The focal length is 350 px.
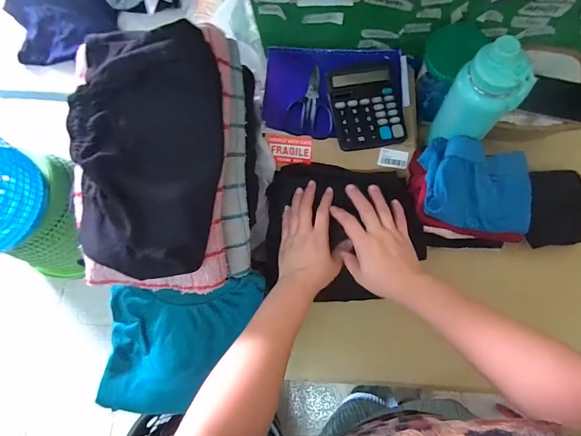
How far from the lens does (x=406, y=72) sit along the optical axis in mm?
636

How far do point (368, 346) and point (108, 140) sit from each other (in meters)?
0.54

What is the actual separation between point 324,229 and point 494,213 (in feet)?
0.90

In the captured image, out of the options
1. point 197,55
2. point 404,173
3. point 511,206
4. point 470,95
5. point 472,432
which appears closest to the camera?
point 472,432

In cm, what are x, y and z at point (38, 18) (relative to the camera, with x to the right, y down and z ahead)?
(-63.7, -50.7, 95.0)

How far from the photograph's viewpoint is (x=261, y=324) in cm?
41.8

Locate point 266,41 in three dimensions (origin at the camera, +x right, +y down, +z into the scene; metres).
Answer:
(-0.044, -0.342, 0.691)

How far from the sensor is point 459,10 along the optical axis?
1.820 feet

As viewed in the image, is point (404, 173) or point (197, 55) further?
point (404, 173)

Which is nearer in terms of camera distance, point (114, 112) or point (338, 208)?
point (114, 112)

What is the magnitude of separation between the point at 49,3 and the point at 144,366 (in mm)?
961

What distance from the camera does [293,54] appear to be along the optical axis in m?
0.67

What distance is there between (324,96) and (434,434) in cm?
52.9

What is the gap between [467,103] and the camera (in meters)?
0.49

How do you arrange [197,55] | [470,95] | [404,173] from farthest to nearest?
[404,173], [470,95], [197,55]

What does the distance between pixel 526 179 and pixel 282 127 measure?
40.1 cm

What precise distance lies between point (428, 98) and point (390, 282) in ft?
1.20

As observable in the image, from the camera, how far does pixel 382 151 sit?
61.0 centimetres

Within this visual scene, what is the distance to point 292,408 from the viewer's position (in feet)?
4.09

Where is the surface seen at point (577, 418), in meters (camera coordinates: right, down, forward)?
(0.235, 0.164, 0.274)

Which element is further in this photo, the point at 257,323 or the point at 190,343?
the point at 190,343

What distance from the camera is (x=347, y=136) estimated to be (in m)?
0.58

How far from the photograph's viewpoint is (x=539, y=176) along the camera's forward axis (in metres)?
0.61
